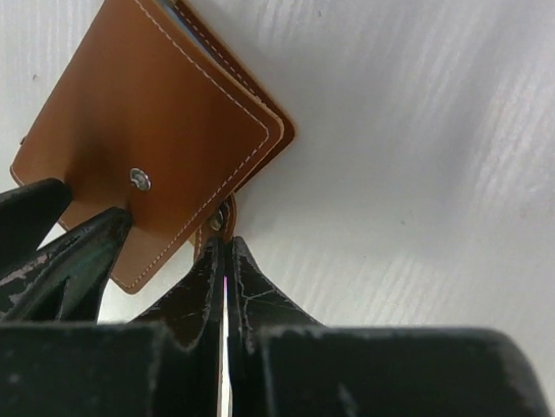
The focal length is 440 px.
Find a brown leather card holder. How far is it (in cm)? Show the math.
Position in the image: (161, 126)
Edges: (71, 59), (218, 209)
Span in the image = √((218 − 71)² + (209 − 59)²) = 210 px
Real span ≈ 7.2 cm
Depth = focal length × real span / span in the image = 440 × 7.2 / 210 = 15.1 cm
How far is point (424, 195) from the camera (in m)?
0.132
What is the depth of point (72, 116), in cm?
15.9
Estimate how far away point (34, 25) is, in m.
0.168
